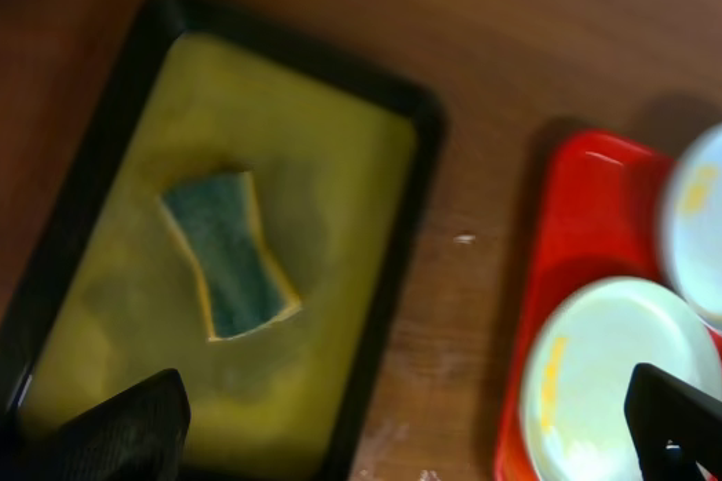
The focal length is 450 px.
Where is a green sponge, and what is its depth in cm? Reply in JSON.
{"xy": [248, 297], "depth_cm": 25.2}
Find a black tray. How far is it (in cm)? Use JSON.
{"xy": [178, 13], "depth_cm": 26.5}
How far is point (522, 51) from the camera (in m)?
0.361
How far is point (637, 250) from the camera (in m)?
0.375
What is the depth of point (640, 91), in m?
0.396
